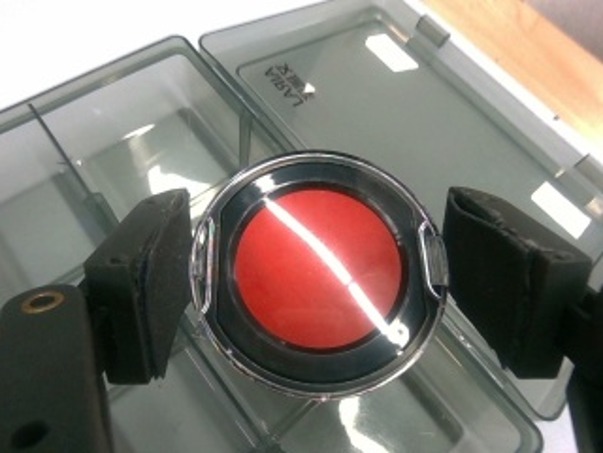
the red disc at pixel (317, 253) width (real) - 3.6 centimetres
